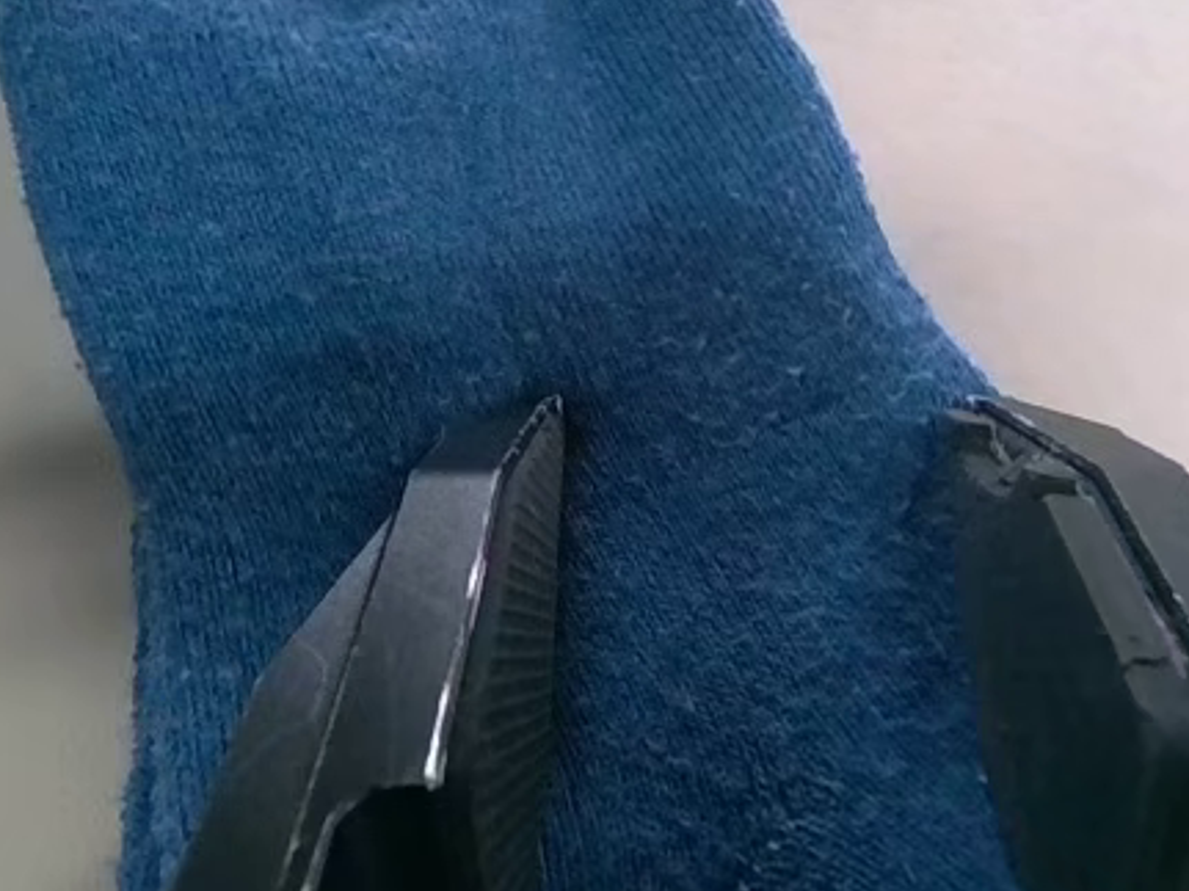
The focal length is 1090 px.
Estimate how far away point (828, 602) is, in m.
0.093
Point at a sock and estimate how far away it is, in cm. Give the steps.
Pixel: (420, 119)
Edge pixels: (90, 370), (910, 284)
Apparent span = sqrt((910 - 90)^2 + (370 - 284)^2) = 824 px
Actual span ≈ 7.1 cm
Distance = focal length * actual span / apparent span = 1090 * 7.1 / 824 = 9.4 cm
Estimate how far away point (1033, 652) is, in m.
0.073
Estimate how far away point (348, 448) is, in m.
0.091
